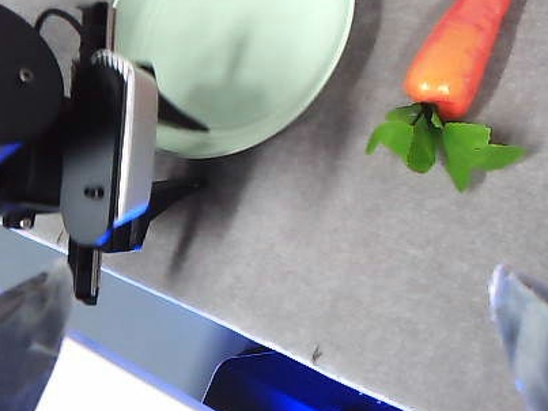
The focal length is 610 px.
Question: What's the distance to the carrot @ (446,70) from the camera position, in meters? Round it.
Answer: 0.34 m

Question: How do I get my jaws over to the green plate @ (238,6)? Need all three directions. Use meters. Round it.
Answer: Left by 0.04 m, then up by 0.02 m, then forward by 0.36 m

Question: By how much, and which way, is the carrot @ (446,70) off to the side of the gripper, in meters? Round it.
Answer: Right by 0.09 m

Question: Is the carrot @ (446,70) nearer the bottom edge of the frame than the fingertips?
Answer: No

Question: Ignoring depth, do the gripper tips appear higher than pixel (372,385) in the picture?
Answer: Yes

